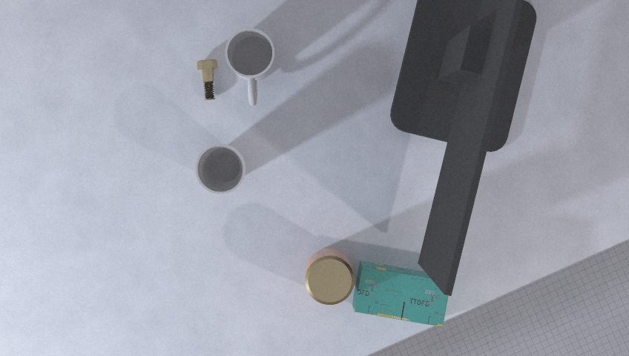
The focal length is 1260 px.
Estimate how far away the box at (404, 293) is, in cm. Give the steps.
Actual span ~ 12.7 cm
Edges: (355, 285), (446, 301)
Span in pixels = sqrt((446 - 355)**2 + (301 - 285)**2) = 92 px
Distance = focal length * actual span / span in pixels = 1260 * 12.7 / 92 = 173.9 cm
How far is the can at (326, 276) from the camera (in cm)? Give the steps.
Actual span ~ 6.5 cm
Edges: (305, 276), (354, 276)
Span in pixels = 354 - 305 = 49 px
Distance = focal length * actual span / span in pixels = 1260 * 6.5 / 49 = 167.1 cm
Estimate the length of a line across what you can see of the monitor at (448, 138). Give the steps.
Actual span ~ 14.9 cm
Edges: (394, 125), (496, 150)
Span in pixels = sqrt((496 - 394)**2 + (150 - 125)**2) = 105 px
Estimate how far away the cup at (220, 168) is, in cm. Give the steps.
Actual span ~ 6.9 cm
Edges: (220, 144), (220, 193)
Span in pixels = 193 - 144 = 49 px
Distance = focal length * actual span / span in pixels = 1260 * 6.9 / 49 = 177.4 cm
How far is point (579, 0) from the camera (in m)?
1.792
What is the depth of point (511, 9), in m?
1.389
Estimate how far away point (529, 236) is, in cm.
180.2
